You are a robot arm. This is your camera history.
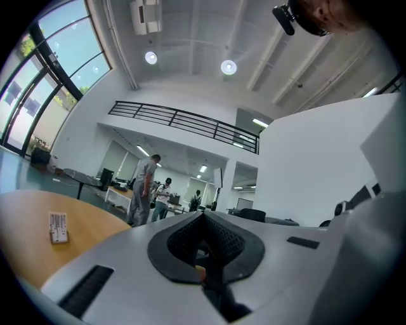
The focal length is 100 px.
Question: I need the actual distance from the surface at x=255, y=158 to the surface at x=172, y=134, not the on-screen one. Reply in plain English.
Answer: Around 2.32 metres, point to point.

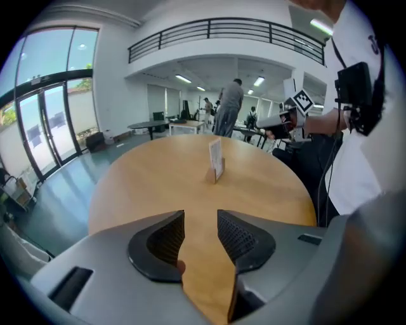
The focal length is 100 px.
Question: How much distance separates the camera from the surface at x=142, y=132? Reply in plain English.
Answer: It's about 3.38 metres away.

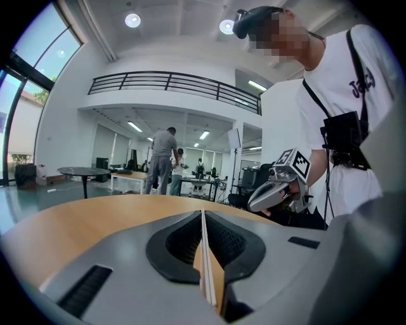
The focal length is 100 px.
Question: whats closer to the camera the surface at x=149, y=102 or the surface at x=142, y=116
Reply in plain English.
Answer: It looks like the surface at x=149, y=102 is nearer.

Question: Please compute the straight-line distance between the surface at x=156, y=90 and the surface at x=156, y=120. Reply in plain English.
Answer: My estimate is 1.42 metres.

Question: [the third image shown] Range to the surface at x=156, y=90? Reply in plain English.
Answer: It's 1.76 metres away.

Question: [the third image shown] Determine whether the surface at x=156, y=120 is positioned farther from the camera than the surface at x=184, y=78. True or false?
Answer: true

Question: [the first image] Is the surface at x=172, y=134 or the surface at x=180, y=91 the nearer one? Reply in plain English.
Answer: Going with the surface at x=172, y=134.

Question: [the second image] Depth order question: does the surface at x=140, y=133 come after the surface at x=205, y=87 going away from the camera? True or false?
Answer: false

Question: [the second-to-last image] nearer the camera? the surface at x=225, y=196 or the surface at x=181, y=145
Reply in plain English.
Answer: The surface at x=225, y=196 is nearer the lens.

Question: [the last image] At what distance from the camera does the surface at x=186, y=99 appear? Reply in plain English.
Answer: Estimated at 1.91 metres.

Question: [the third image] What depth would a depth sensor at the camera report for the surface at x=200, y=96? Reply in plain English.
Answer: About 1.96 metres from the camera.

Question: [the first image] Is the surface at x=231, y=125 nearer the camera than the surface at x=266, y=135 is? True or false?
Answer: false

